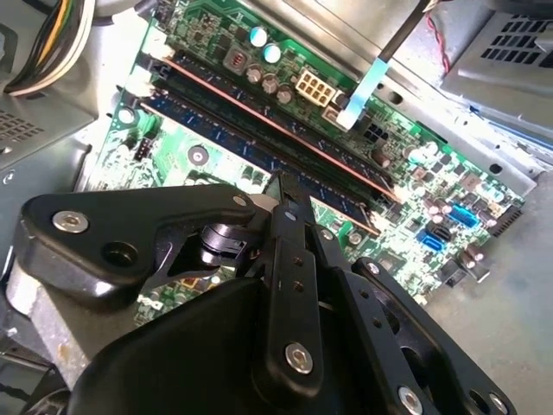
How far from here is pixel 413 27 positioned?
16.3cm

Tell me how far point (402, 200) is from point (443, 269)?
8.6 cm

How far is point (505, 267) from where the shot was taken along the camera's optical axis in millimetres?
213

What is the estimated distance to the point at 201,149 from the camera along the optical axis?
196 millimetres

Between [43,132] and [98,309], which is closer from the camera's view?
[98,309]

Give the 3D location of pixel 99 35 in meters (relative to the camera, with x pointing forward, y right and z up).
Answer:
(0.175, -0.091, 0.088)

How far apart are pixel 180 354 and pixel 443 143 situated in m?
0.19

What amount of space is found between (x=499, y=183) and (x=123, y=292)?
0.744ft

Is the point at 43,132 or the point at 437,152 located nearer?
the point at 43,132

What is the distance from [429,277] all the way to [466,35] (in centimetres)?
15.7

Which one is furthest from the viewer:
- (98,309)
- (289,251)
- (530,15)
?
(530,15)

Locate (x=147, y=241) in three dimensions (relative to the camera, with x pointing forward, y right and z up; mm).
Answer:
(76, -29, -8)

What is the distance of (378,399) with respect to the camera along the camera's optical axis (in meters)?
0.06

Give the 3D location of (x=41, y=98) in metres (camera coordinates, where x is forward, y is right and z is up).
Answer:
(0.179, -0.124, 0.057)

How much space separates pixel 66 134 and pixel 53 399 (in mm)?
141

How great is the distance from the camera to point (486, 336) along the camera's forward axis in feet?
0.67

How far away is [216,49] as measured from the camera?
0.17 meters

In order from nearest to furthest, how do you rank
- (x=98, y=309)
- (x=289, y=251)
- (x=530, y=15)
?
(x=98, y=309) → (x=289, y=251) → (x=530, y=15)

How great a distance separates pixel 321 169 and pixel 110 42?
0.435 ft

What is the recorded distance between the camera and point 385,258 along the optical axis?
23.7 centimetres

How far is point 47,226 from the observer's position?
0.07 metres

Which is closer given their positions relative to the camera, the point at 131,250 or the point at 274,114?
the point at 131,250

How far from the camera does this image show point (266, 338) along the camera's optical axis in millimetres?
65
